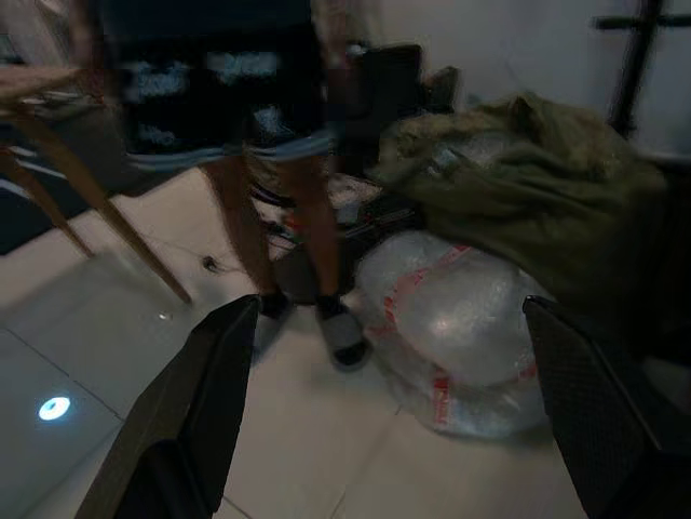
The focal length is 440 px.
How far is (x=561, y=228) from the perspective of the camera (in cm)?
88.6

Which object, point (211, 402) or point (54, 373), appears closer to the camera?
point (211, 402)

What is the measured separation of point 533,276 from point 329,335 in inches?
19.54

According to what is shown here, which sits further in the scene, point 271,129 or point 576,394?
point 271,129

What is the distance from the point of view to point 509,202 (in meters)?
0.913

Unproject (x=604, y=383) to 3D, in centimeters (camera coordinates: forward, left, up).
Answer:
(7.8, -4.5, -2.3)

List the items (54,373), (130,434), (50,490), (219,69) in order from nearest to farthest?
(130,434), (219,69), (50,490), (54,373)

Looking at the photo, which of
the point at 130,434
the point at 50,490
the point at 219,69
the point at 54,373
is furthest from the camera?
the point at 54,373

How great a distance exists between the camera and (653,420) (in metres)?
0.069

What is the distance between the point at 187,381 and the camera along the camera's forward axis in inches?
3.06

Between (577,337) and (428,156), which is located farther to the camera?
(428,156)

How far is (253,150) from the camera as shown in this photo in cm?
81.9

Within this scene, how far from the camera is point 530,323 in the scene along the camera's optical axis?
0.112 metres

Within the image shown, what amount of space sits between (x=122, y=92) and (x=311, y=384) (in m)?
0.723

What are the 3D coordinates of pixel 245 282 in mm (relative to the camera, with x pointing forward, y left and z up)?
(1388, 321, -88)

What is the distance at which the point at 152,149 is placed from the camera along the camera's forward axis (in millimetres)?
779

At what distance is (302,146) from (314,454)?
0.620m

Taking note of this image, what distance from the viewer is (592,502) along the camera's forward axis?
0.083m

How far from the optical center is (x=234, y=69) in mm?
733

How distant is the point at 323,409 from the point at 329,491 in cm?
18.4

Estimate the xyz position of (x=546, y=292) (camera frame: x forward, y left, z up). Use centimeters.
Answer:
(91.2, -41.0, -7.8)

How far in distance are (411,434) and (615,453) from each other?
3.051 ft
